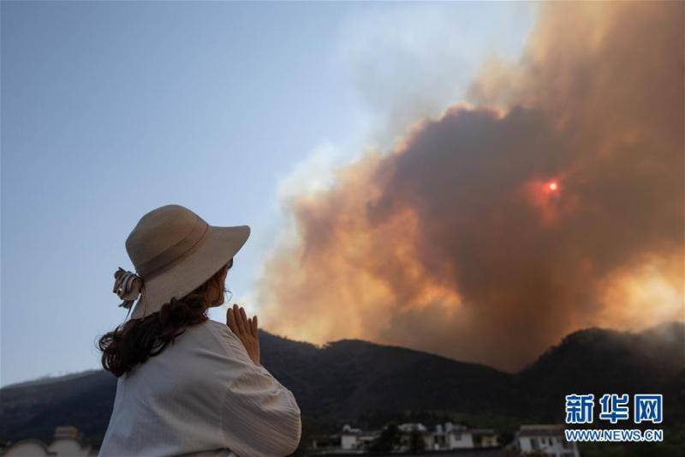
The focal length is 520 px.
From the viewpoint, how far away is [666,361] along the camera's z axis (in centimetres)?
6419

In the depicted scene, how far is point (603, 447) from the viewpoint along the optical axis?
4041cm

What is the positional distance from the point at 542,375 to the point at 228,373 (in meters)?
74.9

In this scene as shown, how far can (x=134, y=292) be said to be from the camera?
58.4 inches

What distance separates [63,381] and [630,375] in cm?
7438

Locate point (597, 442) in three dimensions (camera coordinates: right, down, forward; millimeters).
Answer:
(21200, 17815, 43031)

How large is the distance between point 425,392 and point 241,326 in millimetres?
68652

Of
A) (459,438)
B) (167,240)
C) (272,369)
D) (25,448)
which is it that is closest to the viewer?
(167,240)

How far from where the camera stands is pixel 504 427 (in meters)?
46.6

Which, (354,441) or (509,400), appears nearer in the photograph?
(354,441)

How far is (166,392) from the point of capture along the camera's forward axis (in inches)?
48.9

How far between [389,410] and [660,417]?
53234mm

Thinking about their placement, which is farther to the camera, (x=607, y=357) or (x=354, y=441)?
(x=607, y=357)

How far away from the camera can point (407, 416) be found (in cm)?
5397

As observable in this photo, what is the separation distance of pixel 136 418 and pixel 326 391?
72.3m

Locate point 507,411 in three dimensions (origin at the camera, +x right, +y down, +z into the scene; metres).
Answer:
(17.71, 19.60, 55.56)

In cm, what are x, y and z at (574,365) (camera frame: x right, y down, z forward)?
(3071, 1810, 6831)

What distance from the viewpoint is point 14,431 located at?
49906mm

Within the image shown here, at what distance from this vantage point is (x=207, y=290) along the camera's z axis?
1527 mm

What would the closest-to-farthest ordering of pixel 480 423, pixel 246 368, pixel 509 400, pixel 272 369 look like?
pixel 246 368 < pixel 480 423 < pixel 509 400 < pixel 272 369

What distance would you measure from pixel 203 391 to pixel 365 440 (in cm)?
4446

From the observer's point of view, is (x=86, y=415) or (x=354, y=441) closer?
(x=354, y=441)

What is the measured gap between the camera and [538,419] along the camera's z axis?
1991 inches
